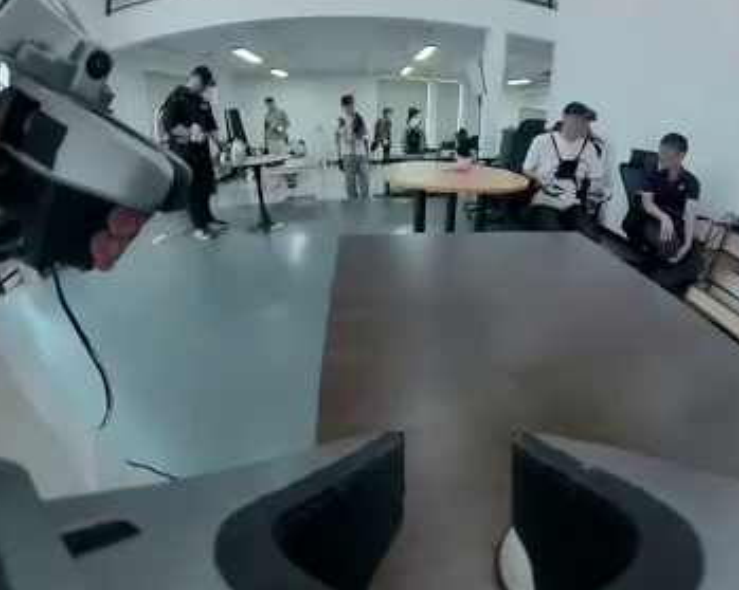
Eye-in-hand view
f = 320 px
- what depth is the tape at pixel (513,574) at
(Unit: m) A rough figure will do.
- About 0.2 metres
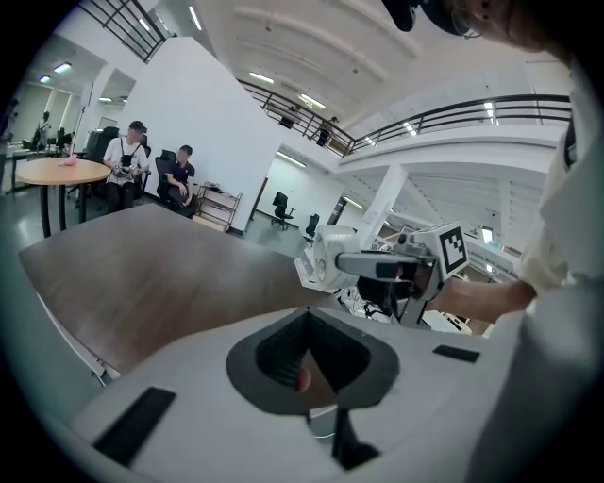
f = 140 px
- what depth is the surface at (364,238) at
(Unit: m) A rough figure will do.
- About 2.4 metres
